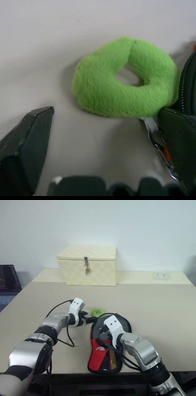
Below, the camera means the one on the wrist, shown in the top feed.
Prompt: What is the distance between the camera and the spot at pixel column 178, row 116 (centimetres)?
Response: Depth: 8.2 centimetres.

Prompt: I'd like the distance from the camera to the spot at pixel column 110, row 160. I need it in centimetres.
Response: Close to 9.5 centimetres.

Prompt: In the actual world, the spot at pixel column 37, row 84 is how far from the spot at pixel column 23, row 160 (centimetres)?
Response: They're about 5.7 centimetres apart.

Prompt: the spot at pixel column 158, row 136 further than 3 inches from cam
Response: yes

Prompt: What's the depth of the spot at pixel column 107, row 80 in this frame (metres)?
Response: Close to 0.092 metres.

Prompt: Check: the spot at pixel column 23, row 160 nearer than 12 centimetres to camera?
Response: yes

